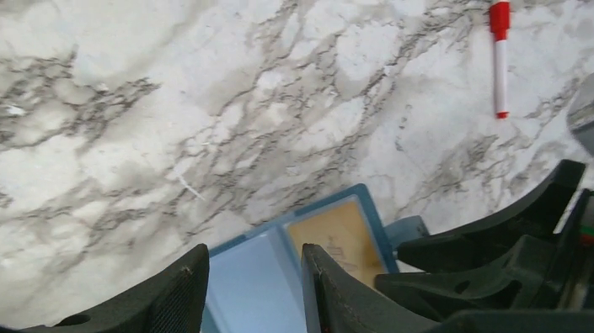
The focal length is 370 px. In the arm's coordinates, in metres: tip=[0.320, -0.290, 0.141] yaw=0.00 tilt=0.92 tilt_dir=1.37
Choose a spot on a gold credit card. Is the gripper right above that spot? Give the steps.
Gold credit card: pixel (337, 230)
Where the gripper would land: (216, 234)
Offset right in the image: about 0.087 m
Offset up in the image: about 0.003 m
Image right, in the arm's axes = (cos(yaw), sin(yaw)) = (cos(0.00), sin(0.00)) = (1.000, 0.000)
Image up, in the arm's axes = (-sin(yaw), cos(yaw)) = (0.000, 1.000)
Move = offset right * image right + offset up * image up = 0.087 * (1.000, 0.000) + 0.003 * (0.000, 1.000) = (0.087, 0.003) m
New position = tip + move = (0.320, -0.290) + (0.087, 0.003) = (0.407, -0.287) m
Length of the move = sqrt(0.087^2 + 0.003^2) = 0.087 m
Lined up (within 0.02 m)? 0.087 >= 0.02, so no
